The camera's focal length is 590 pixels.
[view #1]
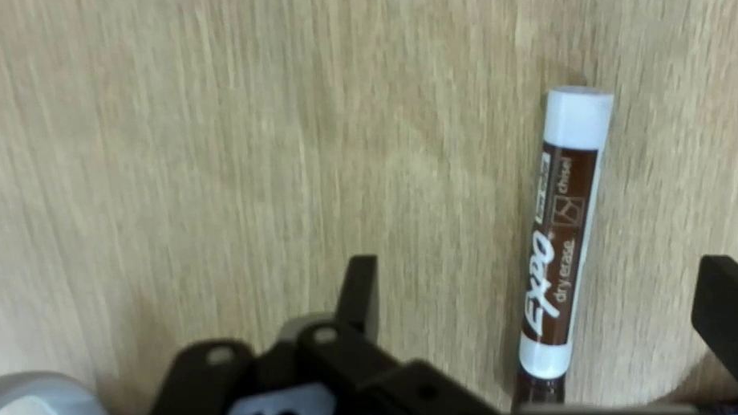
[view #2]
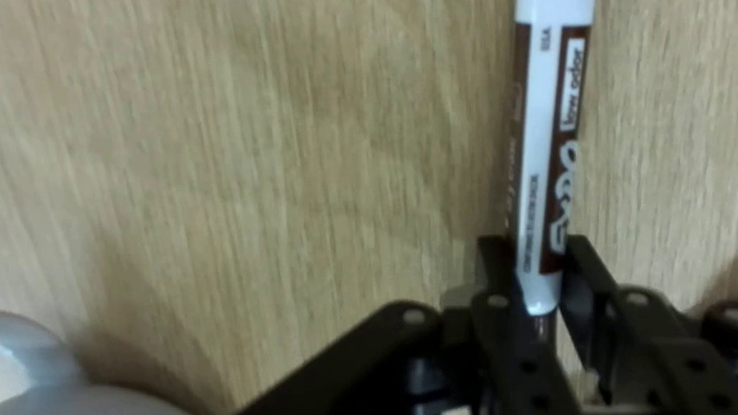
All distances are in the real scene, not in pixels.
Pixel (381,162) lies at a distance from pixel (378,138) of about 0.7 centimeters.
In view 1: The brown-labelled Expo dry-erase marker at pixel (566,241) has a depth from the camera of 16.3 centimeters.
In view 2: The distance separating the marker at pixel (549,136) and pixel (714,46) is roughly 5.4 centimeters.
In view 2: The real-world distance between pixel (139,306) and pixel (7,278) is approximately 4.4 centimeters.
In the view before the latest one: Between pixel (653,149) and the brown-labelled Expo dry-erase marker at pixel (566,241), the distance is 4.0 centimeters.
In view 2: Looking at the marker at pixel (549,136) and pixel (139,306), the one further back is pixel (139,306).
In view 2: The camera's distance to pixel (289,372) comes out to 20.3 centimeters.
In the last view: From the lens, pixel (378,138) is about 16.7 centimeters away.
